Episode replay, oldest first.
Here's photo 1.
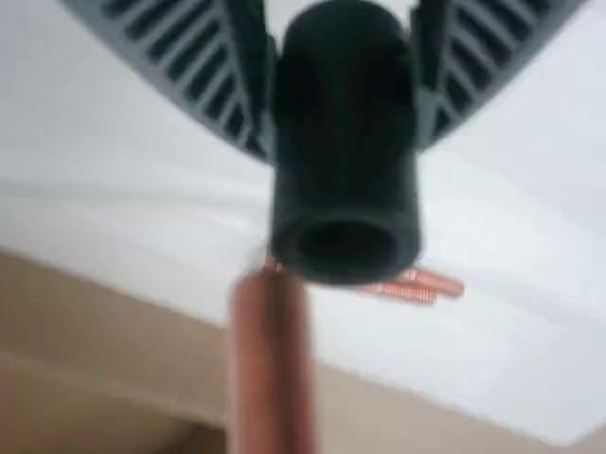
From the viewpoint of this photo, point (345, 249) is 12.5 cm away.
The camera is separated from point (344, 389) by 25.7 cm.
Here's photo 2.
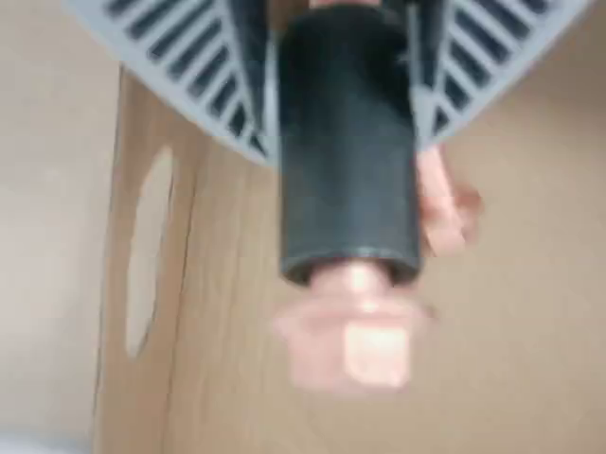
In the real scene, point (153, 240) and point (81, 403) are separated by 8.8 cm, point to point.
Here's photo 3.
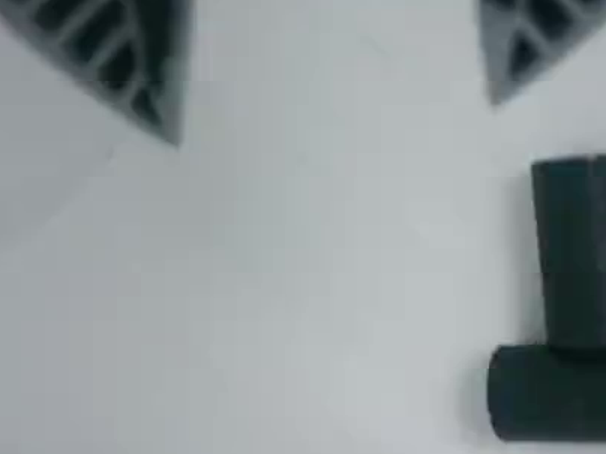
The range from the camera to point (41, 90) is 26.3 cm.
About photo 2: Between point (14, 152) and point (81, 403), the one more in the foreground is point (81, 403).
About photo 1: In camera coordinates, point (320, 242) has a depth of 12.4 cm.
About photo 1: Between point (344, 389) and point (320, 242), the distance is 16.5 cm.
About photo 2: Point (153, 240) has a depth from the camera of 24.3 cm.
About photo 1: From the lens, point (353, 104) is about 11.2 cm away.
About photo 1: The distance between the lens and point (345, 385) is 25.9 cm.
